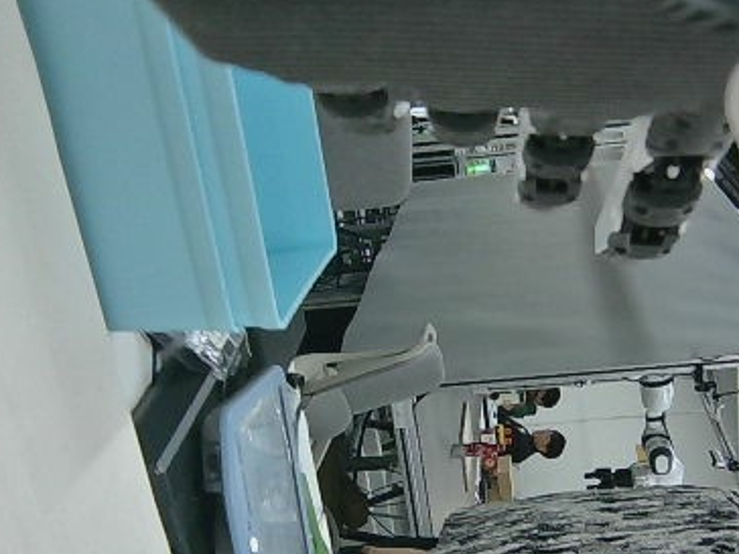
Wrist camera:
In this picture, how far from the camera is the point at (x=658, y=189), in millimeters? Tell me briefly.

The point at (x=658, y=189) has a depth from the camera of 224 mm.

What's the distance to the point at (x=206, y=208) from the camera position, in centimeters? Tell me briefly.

The distance from the camera to the point at (x=206, y=208) is 63.3 cm.

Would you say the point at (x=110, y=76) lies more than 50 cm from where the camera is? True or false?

true

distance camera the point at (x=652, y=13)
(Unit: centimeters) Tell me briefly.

Measured from the camera, the point at (x=652, y=13) is 10.1 cm away.

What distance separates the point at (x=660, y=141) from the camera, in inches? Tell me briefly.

The camera is separated from the point at (x=660, y=141) by 7.9 in.

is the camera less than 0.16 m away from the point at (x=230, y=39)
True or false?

true

